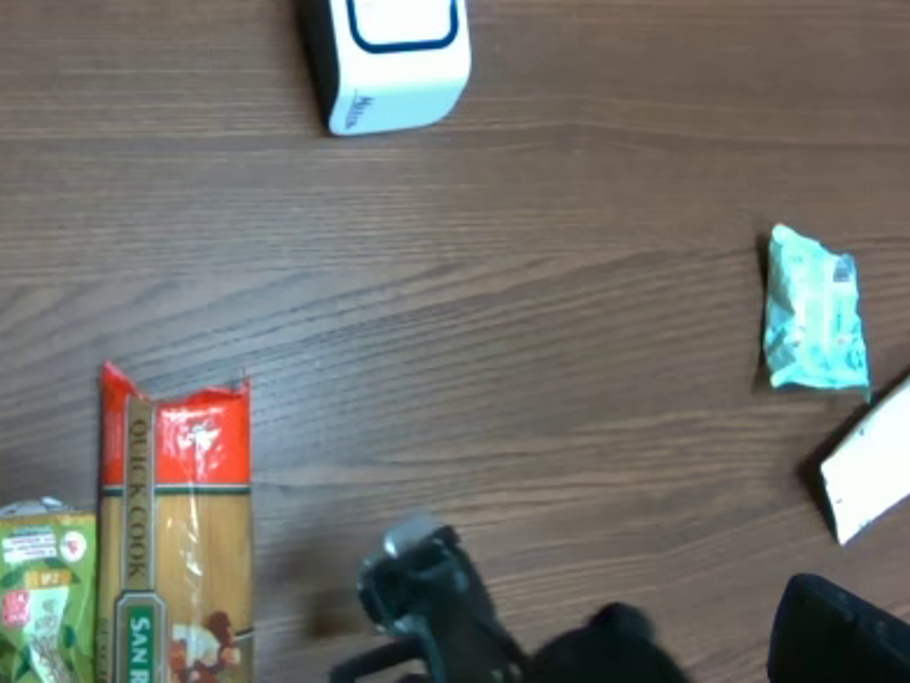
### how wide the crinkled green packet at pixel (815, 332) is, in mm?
72 mm

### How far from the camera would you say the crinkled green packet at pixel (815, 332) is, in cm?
56.3 cm

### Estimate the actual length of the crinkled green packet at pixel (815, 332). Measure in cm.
11.6 cm

